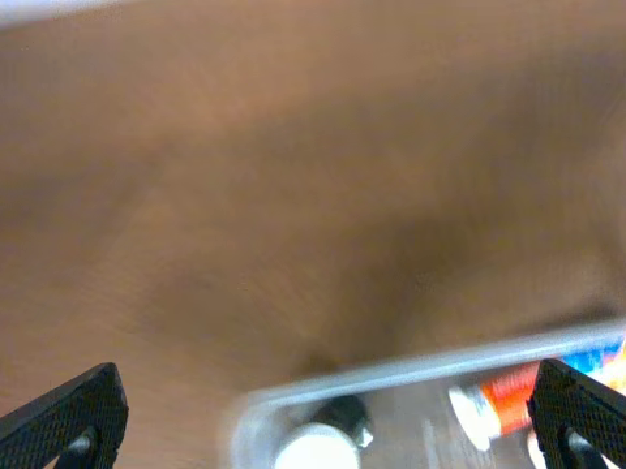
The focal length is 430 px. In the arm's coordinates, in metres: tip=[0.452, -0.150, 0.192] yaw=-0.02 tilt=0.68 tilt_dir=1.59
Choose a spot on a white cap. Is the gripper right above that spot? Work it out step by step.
White cap: at (318, 448)
Where the gripper would land: (338, 348)
Gap right in the image: about -0.007 m
Gap up in the image: about -0.037 m
Image right, in the arm's axes = (cos(yaw), sin(yaw)) = (cos(-0.02), sin(-0.02)) = (1.000, -0.020)
Image up, in the arm's axes = (-sin(yaw), cos(yaw)) = (0.020, 1.000)
Move = gap right * image right + gap up * image up = -0.007 * (1.000, -0.020) + (-0.037) * (0.020, 1.000) = (-0.008, -0.037) m
Target = tip + move = (0.452, -0.150) + (-0.008, -0.037) = (0.444, -0.187) m
Length of the move = sqrt((-0.008)^2 + (-0.037)^2) = 0.038 m
Lined up (within 0.02 m)? 0.038 >= 0.02, so no
